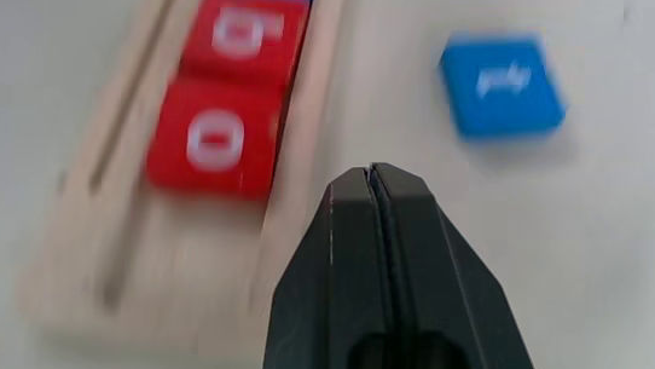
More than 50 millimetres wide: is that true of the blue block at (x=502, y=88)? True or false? false
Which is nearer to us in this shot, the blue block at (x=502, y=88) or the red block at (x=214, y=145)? the red block
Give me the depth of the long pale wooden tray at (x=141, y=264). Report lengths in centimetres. 13.3 centimetres
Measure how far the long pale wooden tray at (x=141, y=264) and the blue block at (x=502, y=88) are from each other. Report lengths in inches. 4.9 inches
